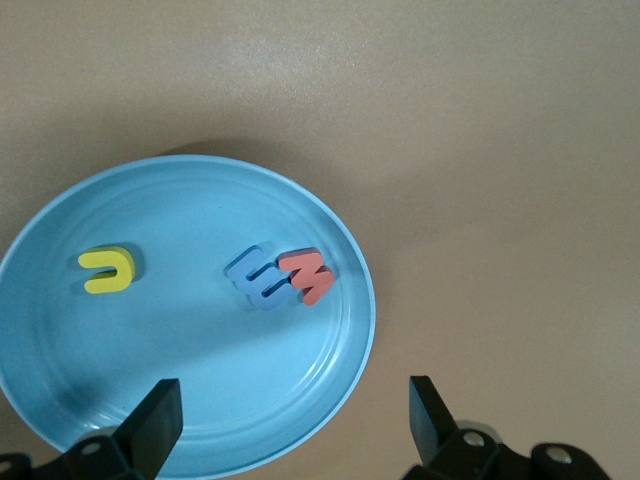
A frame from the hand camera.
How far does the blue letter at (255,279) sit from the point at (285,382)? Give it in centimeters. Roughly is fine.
Straight line: 8 centimeters.
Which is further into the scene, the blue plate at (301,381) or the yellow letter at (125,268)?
The blue plate is deeper.
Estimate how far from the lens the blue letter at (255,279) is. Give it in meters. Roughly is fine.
0.22 meters or so.
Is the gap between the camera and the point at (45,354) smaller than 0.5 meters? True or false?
True.
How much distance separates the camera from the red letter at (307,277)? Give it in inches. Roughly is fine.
The depth is 9 inches.
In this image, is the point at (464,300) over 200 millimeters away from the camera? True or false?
True.
